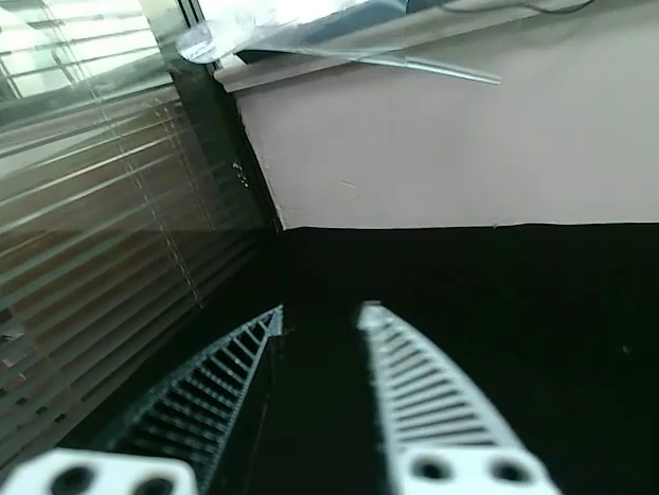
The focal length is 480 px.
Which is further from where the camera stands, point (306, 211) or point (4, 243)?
point (306, 211)

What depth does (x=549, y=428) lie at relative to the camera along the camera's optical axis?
0.32 meters

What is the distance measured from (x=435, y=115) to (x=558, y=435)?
0.41m

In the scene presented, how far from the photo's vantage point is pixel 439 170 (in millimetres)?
635

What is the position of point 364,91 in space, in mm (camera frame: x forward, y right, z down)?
(618, 46, -200)

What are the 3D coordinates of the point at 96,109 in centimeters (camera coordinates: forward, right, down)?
(57.5, -27.8, -16.5)

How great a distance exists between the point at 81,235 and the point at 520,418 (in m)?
0.50

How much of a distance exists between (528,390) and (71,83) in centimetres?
57.3

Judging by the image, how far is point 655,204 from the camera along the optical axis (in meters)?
0.51

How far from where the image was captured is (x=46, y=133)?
1.729 ft

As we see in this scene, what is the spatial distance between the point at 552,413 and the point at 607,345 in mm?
73

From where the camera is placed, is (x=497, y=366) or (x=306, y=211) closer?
(x=497, y=366)

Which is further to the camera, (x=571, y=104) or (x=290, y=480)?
(x=571, y=104)

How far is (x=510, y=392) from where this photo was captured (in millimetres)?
348

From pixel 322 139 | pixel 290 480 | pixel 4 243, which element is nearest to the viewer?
pixel 290 480

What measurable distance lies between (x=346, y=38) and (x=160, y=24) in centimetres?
27.0

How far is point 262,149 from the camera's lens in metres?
0.75

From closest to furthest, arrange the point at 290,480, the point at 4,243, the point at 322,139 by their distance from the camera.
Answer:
the point at 290,480 < the point at 4,243 < the point at 322,139

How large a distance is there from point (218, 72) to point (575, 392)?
1.944 feet

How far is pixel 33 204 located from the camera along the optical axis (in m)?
0.53

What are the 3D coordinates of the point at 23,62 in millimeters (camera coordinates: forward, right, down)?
(524, -335, -203)

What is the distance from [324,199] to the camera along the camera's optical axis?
2.463ft

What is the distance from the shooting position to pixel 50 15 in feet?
1.82
